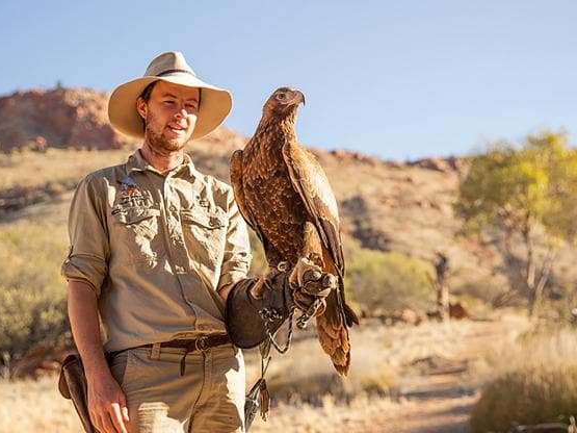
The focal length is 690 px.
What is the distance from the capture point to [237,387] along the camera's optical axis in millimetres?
2924

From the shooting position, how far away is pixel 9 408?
30.5 ft

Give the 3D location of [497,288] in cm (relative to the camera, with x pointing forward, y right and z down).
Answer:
(3353, 1024, 354)

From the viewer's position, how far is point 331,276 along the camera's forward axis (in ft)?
7.25

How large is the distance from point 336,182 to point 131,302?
5396cm

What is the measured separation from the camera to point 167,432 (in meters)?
2.67

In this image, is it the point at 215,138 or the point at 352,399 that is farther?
the point at 215,138

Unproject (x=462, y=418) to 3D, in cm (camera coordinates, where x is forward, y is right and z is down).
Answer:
(932, 236, 275)

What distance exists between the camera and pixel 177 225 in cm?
296

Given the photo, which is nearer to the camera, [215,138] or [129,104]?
[129,104]

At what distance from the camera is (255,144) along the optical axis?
288 cm

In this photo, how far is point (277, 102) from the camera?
2798 mm

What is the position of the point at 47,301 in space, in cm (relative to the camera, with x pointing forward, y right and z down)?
(1850, -637, 224)

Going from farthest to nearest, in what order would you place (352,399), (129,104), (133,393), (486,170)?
(486,170) > (352,399) > (129,104) > (133,393)

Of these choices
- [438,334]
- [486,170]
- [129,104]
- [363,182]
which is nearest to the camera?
[129,104]

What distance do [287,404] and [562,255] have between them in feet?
113

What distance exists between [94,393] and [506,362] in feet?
23.8

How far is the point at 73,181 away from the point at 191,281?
49.7m

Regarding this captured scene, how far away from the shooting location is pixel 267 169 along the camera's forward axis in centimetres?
281

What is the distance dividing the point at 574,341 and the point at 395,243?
113 feet

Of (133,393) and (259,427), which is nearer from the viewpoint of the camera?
(133,393)

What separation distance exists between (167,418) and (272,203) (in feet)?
3.09

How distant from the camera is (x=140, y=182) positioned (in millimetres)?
2995
